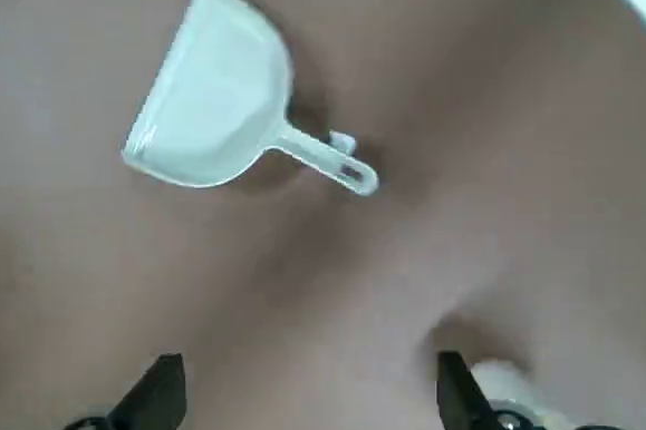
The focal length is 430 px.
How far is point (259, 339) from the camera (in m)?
0.574
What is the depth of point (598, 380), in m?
0.595
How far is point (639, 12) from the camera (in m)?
0.528
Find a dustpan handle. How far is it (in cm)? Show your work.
Position in the image: (353, 174)
Opposite edges: (280, 133), (377, 187)
Span in the image = sqrt((377 - 280)**2 + (187 - 133)**2) = 111 px
True span ~ 12.1 cm
Depth = focal length * true span / span in the image = 430 * 12.1 / 111 = 46.9 cm
